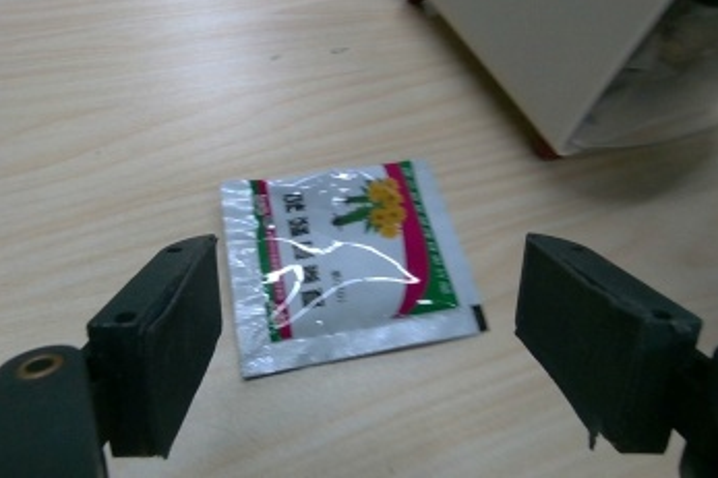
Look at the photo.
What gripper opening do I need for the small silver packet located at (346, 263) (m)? 0.083 m or so.
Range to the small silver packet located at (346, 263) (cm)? Looks like 15.5 cm.
